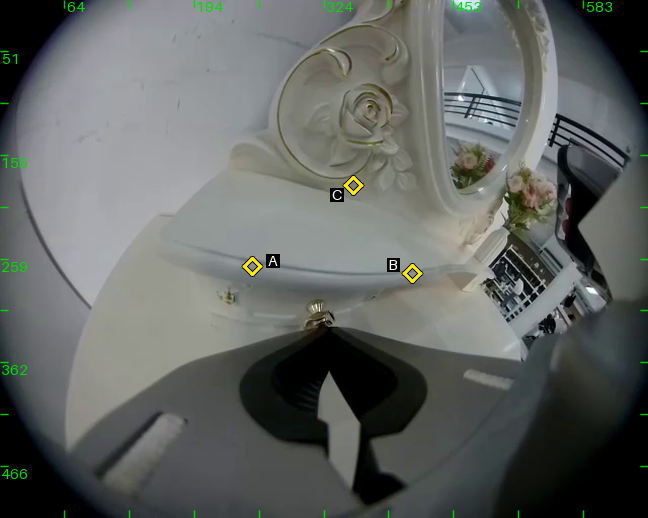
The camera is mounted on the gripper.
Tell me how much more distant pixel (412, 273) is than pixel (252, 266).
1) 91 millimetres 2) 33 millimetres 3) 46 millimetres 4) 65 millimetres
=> 3)
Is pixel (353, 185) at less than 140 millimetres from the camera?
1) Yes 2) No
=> 2)
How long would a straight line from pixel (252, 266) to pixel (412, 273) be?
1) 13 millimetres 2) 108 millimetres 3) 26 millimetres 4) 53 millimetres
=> 2)
